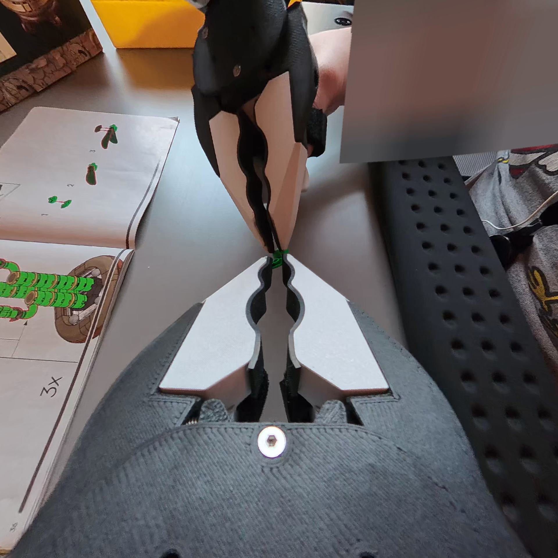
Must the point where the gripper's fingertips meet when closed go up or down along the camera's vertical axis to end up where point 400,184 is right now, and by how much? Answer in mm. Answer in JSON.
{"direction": "up", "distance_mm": 82}

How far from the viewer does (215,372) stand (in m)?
0.068

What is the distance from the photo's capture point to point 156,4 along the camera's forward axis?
31.9cm

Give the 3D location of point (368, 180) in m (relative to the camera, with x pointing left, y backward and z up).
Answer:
(-0.103, -0.270, 0.114)

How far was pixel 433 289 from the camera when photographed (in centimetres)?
19.1

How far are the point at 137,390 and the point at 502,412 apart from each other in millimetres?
215

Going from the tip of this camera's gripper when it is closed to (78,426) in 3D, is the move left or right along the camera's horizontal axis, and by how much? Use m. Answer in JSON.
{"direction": "left", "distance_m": 0.132}

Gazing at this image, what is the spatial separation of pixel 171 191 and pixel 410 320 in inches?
10.18

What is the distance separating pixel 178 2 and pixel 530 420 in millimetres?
584

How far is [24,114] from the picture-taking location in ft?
0.921

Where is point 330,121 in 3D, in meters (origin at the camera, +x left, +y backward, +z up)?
(-0.068, -0.311, 0.209)

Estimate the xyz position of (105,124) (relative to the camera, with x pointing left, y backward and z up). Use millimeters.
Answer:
(209, -282, 186)

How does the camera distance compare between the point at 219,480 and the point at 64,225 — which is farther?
the point at 64,225

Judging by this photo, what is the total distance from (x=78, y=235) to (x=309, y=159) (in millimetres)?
250

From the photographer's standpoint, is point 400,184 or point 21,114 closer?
point 400,184

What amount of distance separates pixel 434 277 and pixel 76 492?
0.754 feet

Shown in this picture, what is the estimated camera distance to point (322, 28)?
1.398 ft

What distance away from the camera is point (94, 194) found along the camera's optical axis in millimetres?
233

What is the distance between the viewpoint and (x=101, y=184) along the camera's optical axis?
0.241 metres

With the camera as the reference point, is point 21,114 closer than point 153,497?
No

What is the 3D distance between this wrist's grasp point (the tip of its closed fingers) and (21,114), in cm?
38.2

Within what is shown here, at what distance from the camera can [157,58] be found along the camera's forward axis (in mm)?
353

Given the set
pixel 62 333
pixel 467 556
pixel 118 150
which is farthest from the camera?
pixel 118 150

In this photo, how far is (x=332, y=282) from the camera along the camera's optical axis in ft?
0.695

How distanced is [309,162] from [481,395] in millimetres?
266

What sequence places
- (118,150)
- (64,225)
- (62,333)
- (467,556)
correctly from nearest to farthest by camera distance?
(467,556) < (62,333) < (64,225) < (118,150)

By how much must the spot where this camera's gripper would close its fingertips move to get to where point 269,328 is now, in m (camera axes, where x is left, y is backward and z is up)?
(0.007, -0.038, -0.055)
